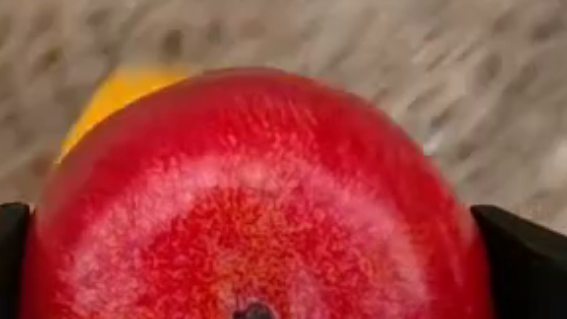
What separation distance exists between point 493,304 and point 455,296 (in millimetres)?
13

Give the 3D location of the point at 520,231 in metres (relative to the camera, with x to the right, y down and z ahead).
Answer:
(0.034, 0.010, 0.100)

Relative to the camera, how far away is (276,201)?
8.4 cm

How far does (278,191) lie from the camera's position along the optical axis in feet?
0.28

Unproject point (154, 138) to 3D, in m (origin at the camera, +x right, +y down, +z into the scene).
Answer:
(-0.018, -0.003, 0.087)

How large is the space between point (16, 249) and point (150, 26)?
0.561 ft

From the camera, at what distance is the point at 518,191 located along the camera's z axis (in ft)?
0.94

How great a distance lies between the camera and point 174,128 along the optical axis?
87mm

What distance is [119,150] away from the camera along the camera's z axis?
0.286 ft

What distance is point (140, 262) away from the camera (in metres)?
0.08

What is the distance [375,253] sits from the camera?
8.6 cm

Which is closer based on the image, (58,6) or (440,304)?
(440,304)

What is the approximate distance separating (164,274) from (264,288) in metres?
0.01

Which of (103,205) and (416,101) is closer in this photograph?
(103,205)

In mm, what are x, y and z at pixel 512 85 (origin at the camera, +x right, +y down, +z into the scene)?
(95, -31, 280)

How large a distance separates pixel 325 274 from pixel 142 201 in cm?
2.6

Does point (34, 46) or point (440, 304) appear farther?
point (34, 46)

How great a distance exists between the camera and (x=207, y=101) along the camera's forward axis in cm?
9.0

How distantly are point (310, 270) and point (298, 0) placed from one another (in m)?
0.19

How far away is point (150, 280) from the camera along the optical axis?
8.2 centimetres
